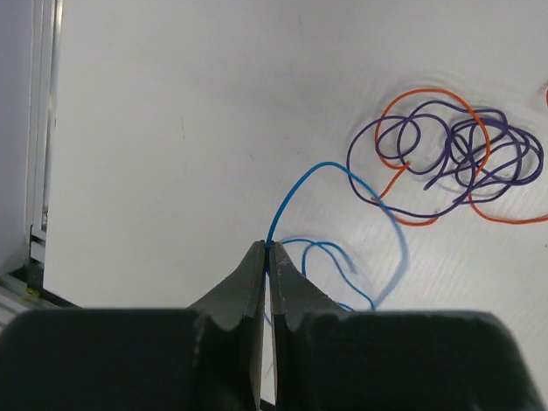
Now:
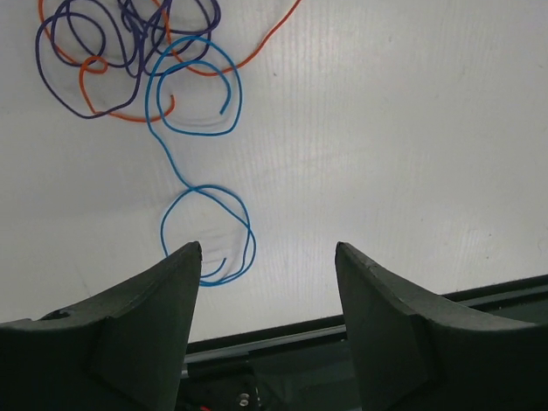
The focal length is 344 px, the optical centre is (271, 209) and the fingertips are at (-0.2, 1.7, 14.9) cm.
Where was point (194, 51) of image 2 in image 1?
[485, 192]
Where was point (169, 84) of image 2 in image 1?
[443, 211]
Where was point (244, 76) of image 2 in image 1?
[511, 232]
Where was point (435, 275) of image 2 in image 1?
out of view
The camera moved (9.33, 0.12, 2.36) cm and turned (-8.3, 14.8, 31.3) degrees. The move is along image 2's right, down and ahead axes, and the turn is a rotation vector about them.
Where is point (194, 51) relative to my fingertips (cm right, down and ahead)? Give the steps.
Same point in image 1: (485, 192)
Lens distortion: small
With the camera's turn undone = (485, 192) rotated by (8.3, -14.8, -31.3) degrees = (337, 68)
Disparity in x = 337 − 194 = 143 px
Pixels from centre = 337 − 271 = 66 px
Depth = (focal length × move right − pixels from centre × move ahead) / disparity = (344 × 9.33 − 66 × 2.36) / 143 = (3209.52 − 155.76) / 143 = 3053.76 / 143 = 21.4 cm
Right of the camera = (x − centre x) × depth / focal length = (194 − 271) × 21.4 / 344 = -4.8 cm
Down from the camera = (y − centre y) × depth / focal length = (51 − 209) × 21.4 / 344 = -9.8 cm
Offset = (right, down, depth) − fingertips = (-4.8, -9.8, 21.4) − (-0.2, 1.7, 14.9) = (-4.6, -11.5, 6.5) cm
Between the fingers? no
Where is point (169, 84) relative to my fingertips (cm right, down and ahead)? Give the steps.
Same point in image 1: (443, 211)
Lens distortion: small
With the camera's turn undone = (443, 211) rotated by (8.3, -14.8, -31.3) degrees = (315, 103)
Disparity in x = 315 − 169 = 146 px
Pixels from centre = 315 − 271 = 44 px
Depth = (focal length × move right − pixels from centre × move ahead) / disparity = (344 × 9.33 − 44 × 2.36) / 146 = (3209.52 − 103.84) / 146 = 3105.68 / 146 = 21.3 cm
Right of the camera = (x − centre x) × depth / focal length = (169 − 271) × 21.3 / 344 = -6.3 cm
Down from the camera = (y − centre y) × depth / focal length = (84 − 209) × 21.3 / 344 = -7.7 cm
Offset = (right, down, depth) − fingertips = (-6.3, -7.7, 21.3) − (-0.2, 1.7, 14.9) = (-6.1, -9.4, 6.4) cm
Between the fingers? no
